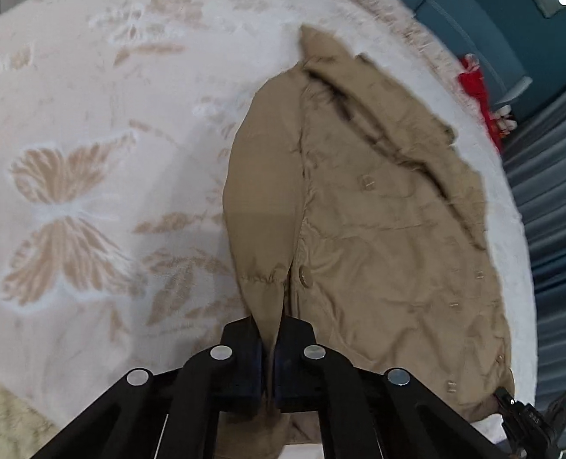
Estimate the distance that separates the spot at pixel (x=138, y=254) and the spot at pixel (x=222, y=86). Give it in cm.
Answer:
about 17.6 centimetres
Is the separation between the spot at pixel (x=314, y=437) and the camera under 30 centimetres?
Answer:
yes
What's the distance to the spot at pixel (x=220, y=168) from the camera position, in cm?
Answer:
about 18.8 centimetres
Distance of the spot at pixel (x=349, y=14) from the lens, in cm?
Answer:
about 67.6 centimetres
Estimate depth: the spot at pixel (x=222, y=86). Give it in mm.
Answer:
about 224 millimetres
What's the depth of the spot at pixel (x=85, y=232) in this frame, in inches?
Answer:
about 4.7 inches
